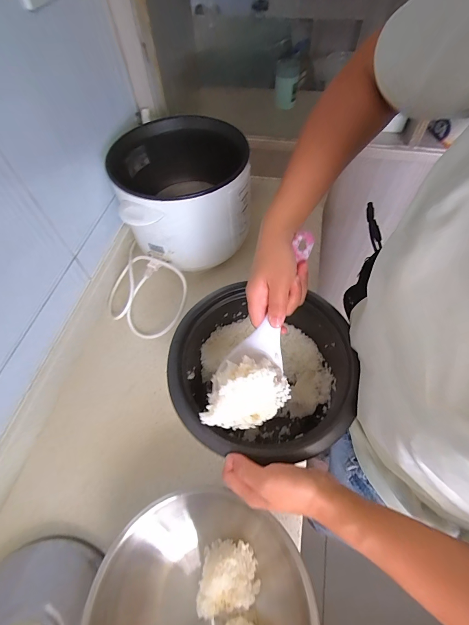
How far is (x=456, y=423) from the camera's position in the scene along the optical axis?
0.16 metres

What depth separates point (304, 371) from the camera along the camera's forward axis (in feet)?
1.55

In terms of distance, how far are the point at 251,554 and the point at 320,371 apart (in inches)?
9.75

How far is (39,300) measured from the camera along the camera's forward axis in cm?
45.6

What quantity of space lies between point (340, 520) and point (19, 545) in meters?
0.38

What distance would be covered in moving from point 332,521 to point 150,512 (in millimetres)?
192

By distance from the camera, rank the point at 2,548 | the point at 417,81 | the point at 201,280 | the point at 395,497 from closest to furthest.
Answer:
the point at 417,81 → the point at 395,497 → the point at 2,548 → the point at 201,280

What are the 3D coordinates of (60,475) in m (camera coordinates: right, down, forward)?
(-0.234, 0.219, 0.404)

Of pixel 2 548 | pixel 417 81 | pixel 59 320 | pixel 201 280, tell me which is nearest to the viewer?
pixel 417 81

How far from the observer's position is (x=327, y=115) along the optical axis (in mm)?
307

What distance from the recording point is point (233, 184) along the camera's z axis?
45.9cm

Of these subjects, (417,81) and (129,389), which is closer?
(417,81)

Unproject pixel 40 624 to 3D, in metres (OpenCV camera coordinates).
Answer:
(-0.205, 0.330, 0.317)

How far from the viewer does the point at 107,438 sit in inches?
17.09

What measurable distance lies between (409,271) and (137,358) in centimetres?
43.5

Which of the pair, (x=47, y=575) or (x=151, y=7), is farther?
(x=151, y=7)

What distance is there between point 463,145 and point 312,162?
167 millimetres

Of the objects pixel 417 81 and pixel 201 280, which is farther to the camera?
pixel 201 280

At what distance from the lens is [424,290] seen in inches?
7.44

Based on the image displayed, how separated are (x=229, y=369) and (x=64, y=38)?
52.5cm

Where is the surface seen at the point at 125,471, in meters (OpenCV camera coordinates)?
(-0.151, 0.220, 0.415)

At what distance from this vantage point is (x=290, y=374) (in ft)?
1.55

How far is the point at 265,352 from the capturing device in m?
0.35
